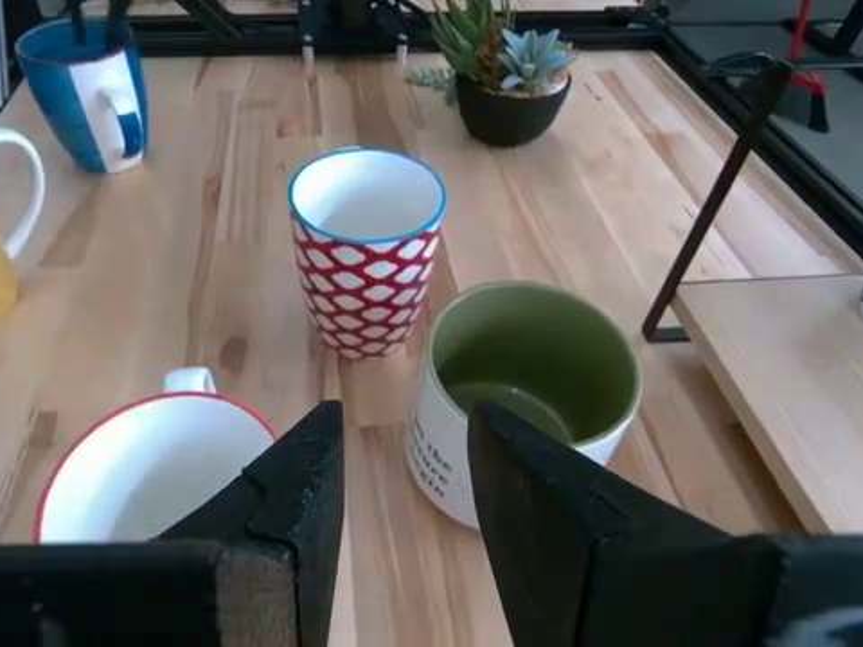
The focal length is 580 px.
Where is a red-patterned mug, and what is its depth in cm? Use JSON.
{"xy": [367, 194], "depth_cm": 34.7}
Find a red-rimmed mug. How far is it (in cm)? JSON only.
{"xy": [155, 459], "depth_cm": 23.4}
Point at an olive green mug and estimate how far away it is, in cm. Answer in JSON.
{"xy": [531, 351], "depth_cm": 31.5}
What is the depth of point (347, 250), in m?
0.287
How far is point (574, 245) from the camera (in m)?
0.449
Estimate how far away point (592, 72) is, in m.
0.655
